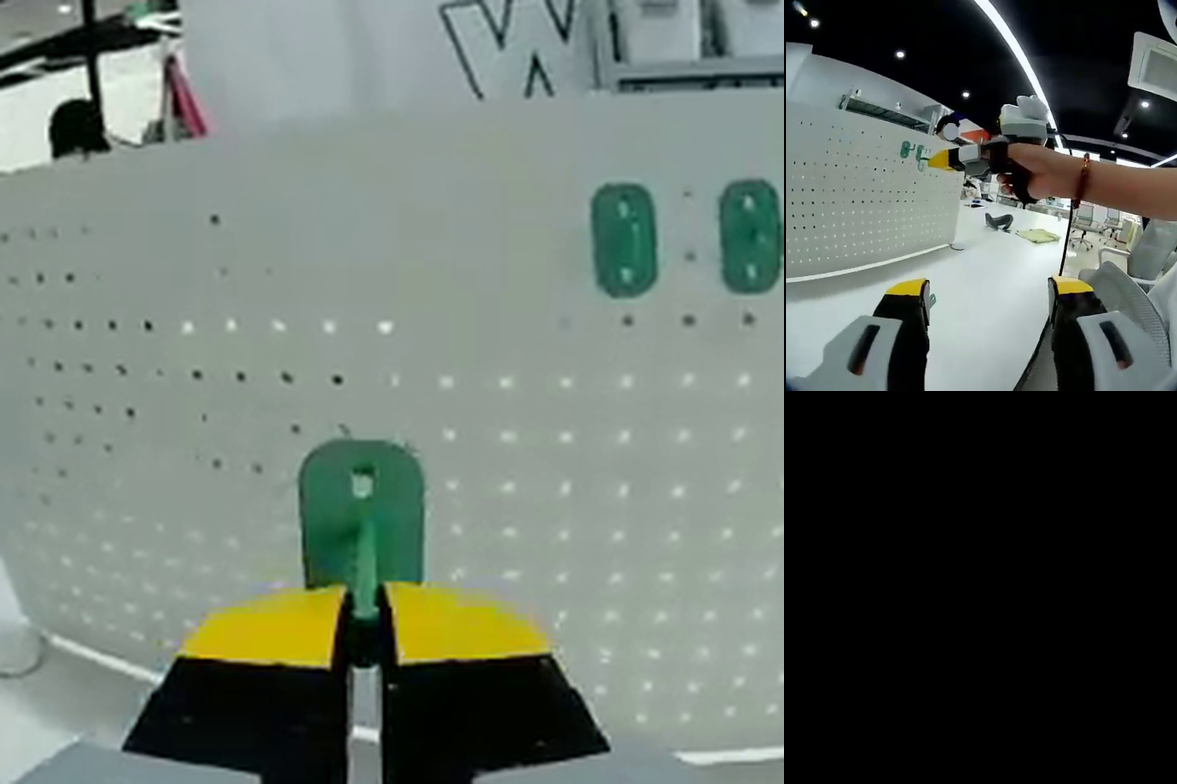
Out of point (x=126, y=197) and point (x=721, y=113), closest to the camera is point (x=721, y=113).
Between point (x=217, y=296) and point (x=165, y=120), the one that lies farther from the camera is point (x=165, y=120).
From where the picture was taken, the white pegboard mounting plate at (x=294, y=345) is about 311 mm away.
